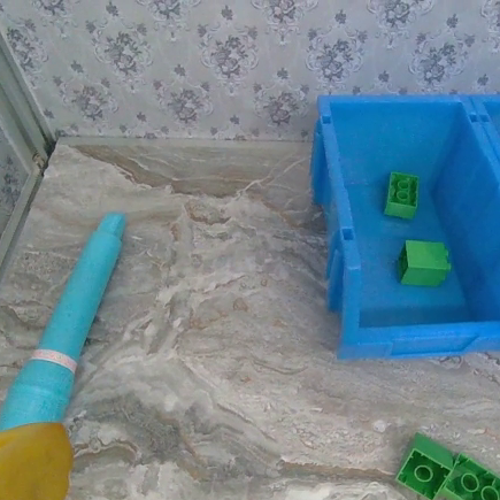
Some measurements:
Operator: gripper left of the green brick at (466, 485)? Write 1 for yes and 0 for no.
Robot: 1
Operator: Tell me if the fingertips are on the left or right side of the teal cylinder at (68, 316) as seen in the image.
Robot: right
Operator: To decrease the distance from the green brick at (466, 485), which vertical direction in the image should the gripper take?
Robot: down
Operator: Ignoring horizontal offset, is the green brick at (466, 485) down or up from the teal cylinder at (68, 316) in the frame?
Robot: down
